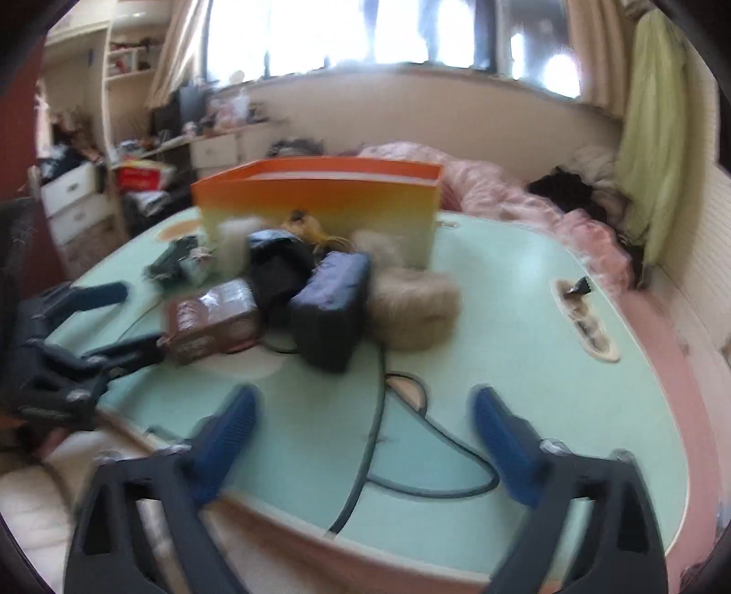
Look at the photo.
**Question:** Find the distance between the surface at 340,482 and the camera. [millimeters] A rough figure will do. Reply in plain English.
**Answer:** Around 92 mm.

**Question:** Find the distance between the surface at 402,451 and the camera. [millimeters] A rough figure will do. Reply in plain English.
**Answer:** Around 103 mm.

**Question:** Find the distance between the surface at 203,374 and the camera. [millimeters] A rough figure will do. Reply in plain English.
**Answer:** Around 129 mm.

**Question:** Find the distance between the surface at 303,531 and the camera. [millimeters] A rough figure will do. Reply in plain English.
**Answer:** Around 75 mm.

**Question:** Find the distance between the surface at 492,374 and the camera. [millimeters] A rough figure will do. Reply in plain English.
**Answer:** Around 135 mm.

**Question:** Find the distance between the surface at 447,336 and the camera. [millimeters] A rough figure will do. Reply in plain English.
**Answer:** Around 157 mm.

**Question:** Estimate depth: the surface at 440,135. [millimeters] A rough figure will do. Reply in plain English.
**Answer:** 1149 mm.

